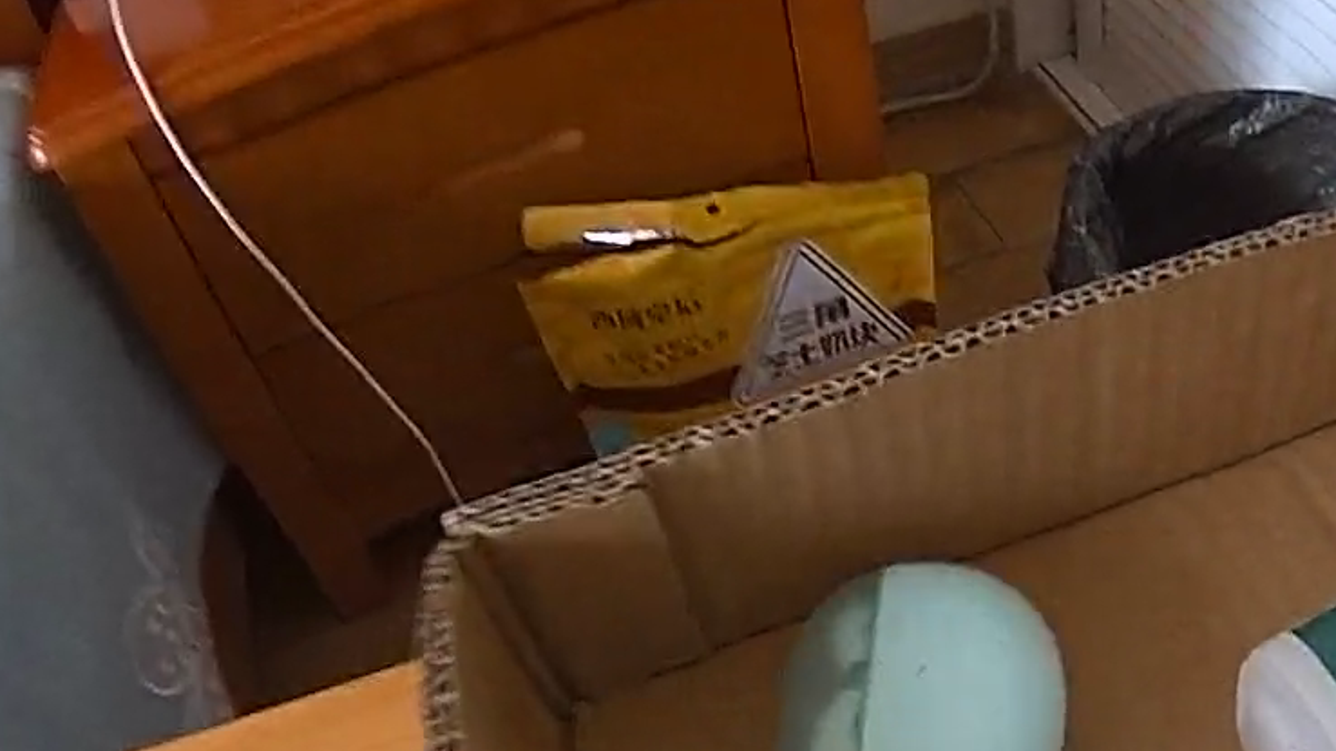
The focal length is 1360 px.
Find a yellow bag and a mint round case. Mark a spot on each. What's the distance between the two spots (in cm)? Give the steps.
Yellow bag: pixel (728, 312), depth ≈ 81.1 cm
Mint round case: pixel (922, 710), depth ≈ 22.9 cm
Offset across the image ≈ 15.8 cm
Depth offset = 81.1 − 22.9 = 58.2 cm
Straight-line distance = √(offset across the image² + depth offset²) = √(15.8² + 58.2²) = 60.3 cm
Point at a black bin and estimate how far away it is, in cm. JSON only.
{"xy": [1239, 176], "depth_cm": 86.2}
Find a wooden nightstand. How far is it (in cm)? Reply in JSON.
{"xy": [496, 15], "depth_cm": 67.2}
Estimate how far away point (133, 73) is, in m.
0.61
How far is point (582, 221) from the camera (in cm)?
77.6
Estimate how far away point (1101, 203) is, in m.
0.80
